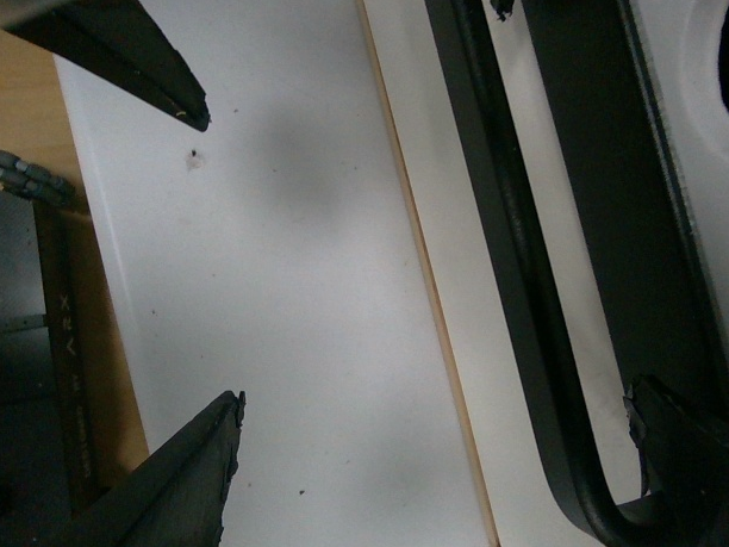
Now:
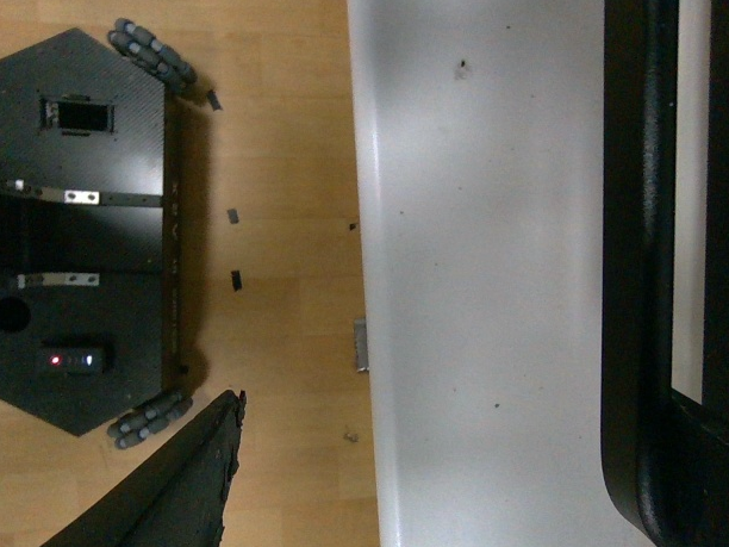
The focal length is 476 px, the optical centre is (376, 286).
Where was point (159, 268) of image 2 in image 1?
[52, 390]
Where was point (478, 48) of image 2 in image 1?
[207, 135]
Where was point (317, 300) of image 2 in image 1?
hidden
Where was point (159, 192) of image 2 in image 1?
[41, 311]
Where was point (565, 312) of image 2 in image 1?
[354, 377]
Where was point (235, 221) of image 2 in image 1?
hidden
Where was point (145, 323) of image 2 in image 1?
[44, 453]
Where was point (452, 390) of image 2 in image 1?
[247, 487]
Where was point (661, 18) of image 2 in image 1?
on the gripper
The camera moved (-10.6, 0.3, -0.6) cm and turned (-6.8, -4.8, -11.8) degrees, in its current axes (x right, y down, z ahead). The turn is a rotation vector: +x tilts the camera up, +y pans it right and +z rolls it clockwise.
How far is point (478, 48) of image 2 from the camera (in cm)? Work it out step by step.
Same point in image 1: (207, 135)
Lens distortion: small
Corrected for the turn = (207, 135) rotated by (6.8, 4.8, 11.8) degrees = (284, 46)
Disparity in x = 284 − 478 = -194 px
Pixels from centre = 284 − 376 = -92 px
Depth = (focal length × move right − pixels from centre × move ahead) ÷ disparity = (476 × (-10.6) − (-92) × (-0.6)) ÷ (-194) = (-5045.6 − 55.2) ÷ (-194) = -5100.8 ÷ (-194) = 26.3 cm
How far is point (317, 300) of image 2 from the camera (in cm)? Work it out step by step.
Same point in image 1: hidden, so can't triangulate
Estimated depth ≈ 100.8 cm
